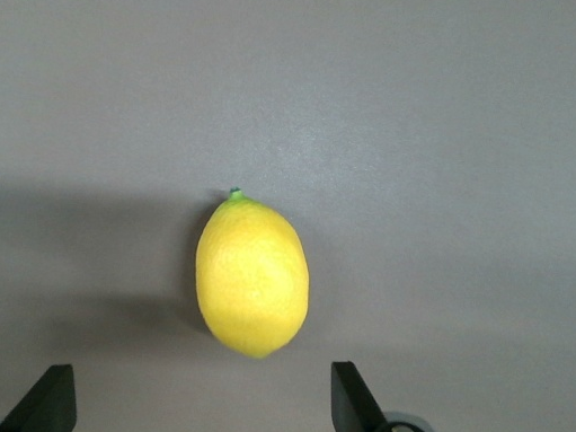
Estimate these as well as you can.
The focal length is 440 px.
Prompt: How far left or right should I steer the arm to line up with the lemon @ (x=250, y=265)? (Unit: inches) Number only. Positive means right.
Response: +0.8

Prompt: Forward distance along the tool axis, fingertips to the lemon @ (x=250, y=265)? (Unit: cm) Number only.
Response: 4.9

